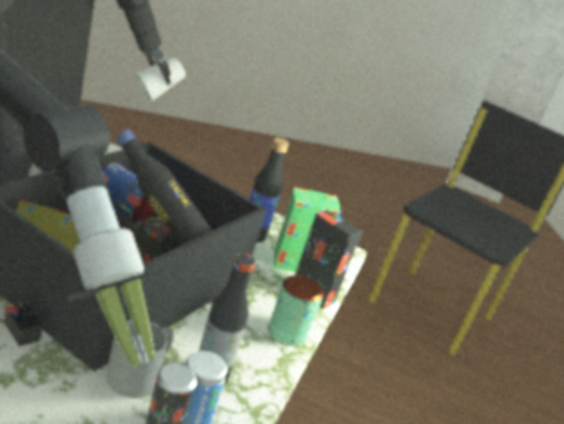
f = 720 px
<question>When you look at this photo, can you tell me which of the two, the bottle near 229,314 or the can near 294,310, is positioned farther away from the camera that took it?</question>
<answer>The farther one is the can.</answer>
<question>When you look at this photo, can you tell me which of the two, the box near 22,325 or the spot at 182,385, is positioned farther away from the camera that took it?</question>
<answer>The farther one is the box near 22,325.</answer>
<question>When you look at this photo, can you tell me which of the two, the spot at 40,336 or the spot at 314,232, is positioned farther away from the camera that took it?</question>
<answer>The farther one is the spot at 314,232.</answer>
